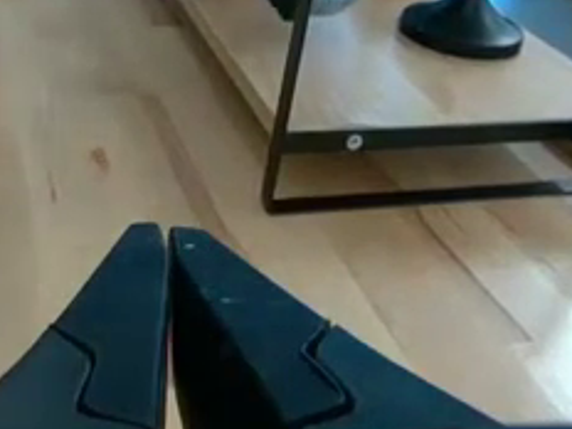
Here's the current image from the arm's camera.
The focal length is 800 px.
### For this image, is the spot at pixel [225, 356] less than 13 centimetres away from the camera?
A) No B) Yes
B) Yes

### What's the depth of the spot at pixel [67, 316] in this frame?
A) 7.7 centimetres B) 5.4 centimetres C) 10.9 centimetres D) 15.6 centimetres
A) 7.7 centimetres

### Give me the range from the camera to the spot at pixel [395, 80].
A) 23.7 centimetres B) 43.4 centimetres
B) 43.4 centimetres

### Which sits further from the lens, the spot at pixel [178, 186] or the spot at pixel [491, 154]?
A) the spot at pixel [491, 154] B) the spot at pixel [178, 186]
A) the spot at pixel [491, 154]

